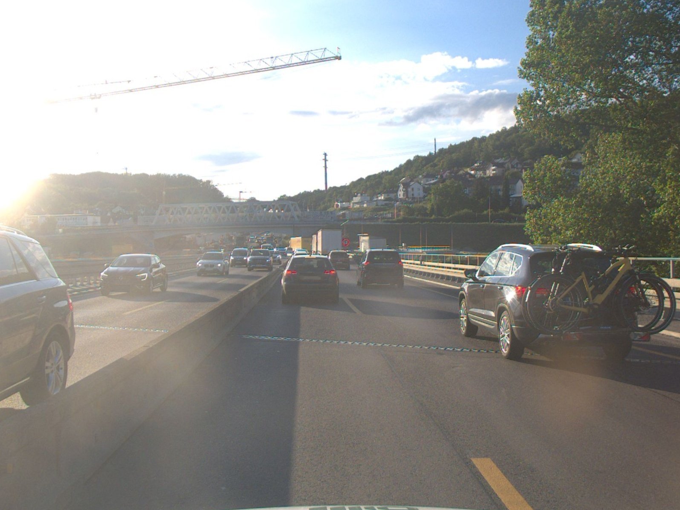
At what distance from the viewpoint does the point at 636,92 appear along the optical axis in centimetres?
3834

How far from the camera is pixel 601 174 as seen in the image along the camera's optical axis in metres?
45.8

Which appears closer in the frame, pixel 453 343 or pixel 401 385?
pixel 401 385

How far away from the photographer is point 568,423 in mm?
6385

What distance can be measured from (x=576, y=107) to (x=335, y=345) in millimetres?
36353

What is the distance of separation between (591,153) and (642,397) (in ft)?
116

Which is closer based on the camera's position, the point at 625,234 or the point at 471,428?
the point at 471,428

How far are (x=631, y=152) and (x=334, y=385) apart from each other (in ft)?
114

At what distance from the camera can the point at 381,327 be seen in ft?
45.6

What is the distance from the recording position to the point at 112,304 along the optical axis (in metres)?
20.6

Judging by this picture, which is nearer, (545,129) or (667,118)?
(667,118)

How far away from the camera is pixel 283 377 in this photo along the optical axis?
28.1ft

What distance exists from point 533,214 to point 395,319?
33274 mm

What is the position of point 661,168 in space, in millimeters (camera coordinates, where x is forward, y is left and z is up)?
(38682, -17909, 4563)

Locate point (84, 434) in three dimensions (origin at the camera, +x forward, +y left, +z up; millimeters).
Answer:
(4577, 1704, -1140)

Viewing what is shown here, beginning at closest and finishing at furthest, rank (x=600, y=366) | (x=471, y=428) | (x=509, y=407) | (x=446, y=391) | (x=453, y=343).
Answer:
(x=471, y=428)
(x=509, y=407)
(x=446, y=391)
(x=600, y=366)
(x=453, y=343)

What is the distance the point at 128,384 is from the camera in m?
5.76

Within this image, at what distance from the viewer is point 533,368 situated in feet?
29.4

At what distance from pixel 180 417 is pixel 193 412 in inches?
13.1

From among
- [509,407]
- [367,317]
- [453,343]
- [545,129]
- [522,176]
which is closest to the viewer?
[509,407]

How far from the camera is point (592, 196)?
4416 centimetres

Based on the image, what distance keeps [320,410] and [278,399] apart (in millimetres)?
656

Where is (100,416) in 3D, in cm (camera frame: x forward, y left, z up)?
(495, 173, -111)
